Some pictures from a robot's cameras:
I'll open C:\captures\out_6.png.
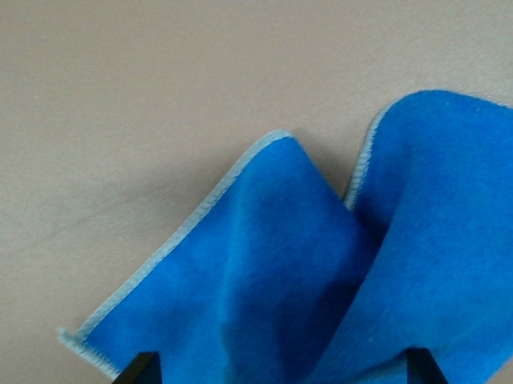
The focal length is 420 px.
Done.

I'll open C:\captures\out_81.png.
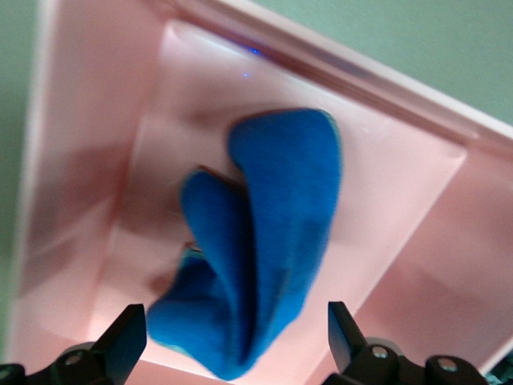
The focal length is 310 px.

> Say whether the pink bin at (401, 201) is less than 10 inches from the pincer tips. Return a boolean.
True
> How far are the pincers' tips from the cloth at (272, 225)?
1.8 inches
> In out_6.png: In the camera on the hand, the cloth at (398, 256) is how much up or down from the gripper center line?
1.6 inches up
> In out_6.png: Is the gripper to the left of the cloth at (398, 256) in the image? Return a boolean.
True
